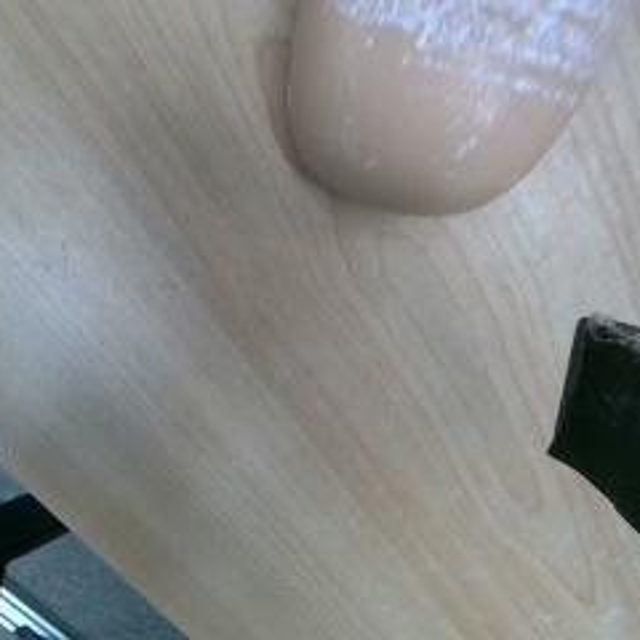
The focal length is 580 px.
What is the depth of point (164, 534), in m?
0.18
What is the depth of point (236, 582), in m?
0.19
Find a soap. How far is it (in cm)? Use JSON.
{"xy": [446, 105], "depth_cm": 10.3}
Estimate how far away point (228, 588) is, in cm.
19.1
